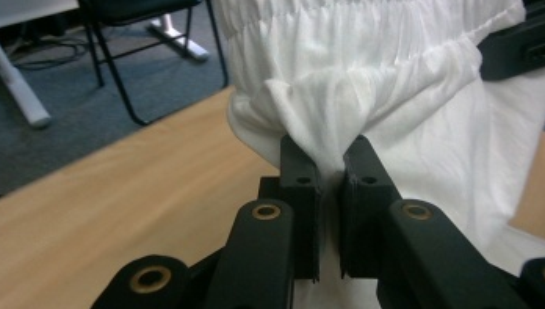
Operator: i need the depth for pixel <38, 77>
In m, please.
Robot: 1.685
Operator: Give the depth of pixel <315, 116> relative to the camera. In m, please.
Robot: 0.093
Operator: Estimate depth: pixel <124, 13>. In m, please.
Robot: 1.127
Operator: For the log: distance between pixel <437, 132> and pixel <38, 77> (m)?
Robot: 1.996
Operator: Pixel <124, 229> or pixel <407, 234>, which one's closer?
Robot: pixel <407, 234>
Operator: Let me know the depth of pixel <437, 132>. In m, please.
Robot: 0.128
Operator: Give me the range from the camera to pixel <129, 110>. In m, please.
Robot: 1.378
